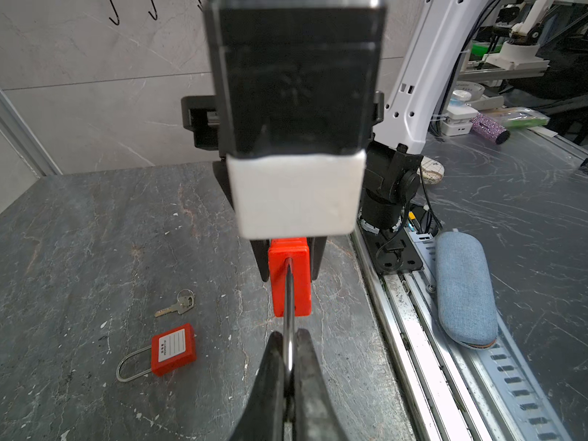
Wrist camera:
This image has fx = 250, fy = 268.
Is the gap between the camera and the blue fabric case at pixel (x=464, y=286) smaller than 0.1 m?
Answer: no
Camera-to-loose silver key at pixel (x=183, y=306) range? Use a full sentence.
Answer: The depth of the loose silver key at pixel (x=183, y=306) is 0.351 m.
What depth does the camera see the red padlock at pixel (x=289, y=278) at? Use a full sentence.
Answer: The distance from the camera to the red padlock at pixel (x=289, y=278) is 0.112 m.
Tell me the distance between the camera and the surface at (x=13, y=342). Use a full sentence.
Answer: The surface at (x=13, y=342) has a depth from the camera of 0.328 m.
